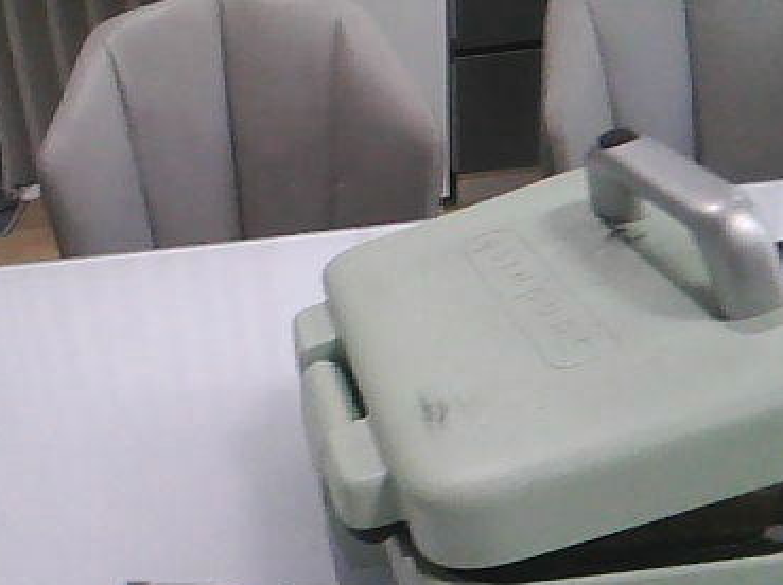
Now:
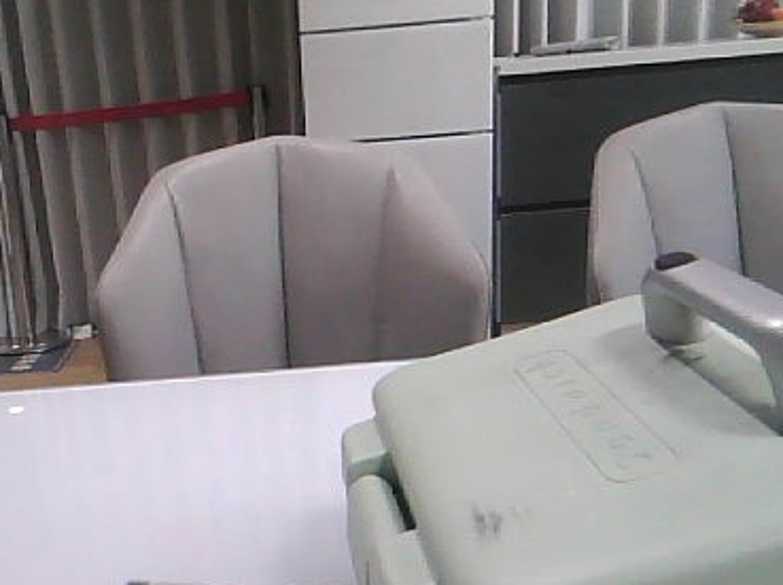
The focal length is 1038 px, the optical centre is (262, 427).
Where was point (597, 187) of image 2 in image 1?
[549, 36]
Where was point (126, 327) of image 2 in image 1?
[73, 195]
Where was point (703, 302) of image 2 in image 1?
[643, 183]
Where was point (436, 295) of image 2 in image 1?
[389, 154]
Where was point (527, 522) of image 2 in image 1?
[473, 411]
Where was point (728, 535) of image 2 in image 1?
[662, 420]
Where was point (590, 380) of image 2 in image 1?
[537, 261]
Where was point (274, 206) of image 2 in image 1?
[221, 63]
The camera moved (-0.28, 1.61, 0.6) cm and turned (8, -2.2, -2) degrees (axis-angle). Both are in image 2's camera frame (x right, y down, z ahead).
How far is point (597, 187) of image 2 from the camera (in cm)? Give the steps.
In image 1: (549, 36)
Lens distortion: small
With the camera's turn undone = (549, 36) rotated by (-8, 2.2, 2) degrees = (590, 201)
Shift in y = 201 − 187 = 14 px
Pixels from centre = 201 − 427 = -226 px
Depth = (focal length × move down − pixels from centre × move ahead) ÷ shift = (1038 × 1.61 − (-226) × 0.6) ÷ 14 = (1671.18 − (-135.6)) ÷ 14 = 1806.78 ÷ 14 = 129.1 cm
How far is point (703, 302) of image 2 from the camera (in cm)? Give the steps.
In image 1: (643, 183)
Lens distortion: small
With the camera's turn undone = (643, 183) rotated by (-8, 2.2, 2) degrees = (686, 343)
Shift in y = 343 − 302 = 41 px
Pixels from centre = 343 − 427 = -84 px
Depth = (focal length × move down − pixels from centre × move ahead) ÷ shift = (1038 × 1.61 − (-84) × 0.6) ÷ 41 = (1671.18 − (-50.4)) ÷ 41 = 1721.58 ÷ 41 = 42.0 cm
